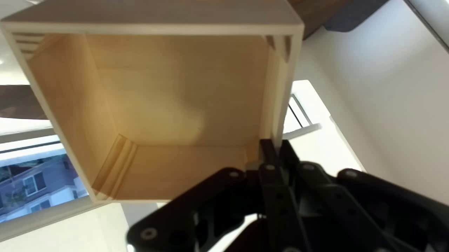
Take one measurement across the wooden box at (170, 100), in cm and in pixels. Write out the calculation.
True size ≈ 13.2 cm
Edges: (38, 100), (287, 100)
Apparent size = 287 − 38 = 249 px
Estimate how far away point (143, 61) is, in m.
0.191
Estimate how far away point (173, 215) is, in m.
0.092
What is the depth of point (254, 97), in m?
0.214
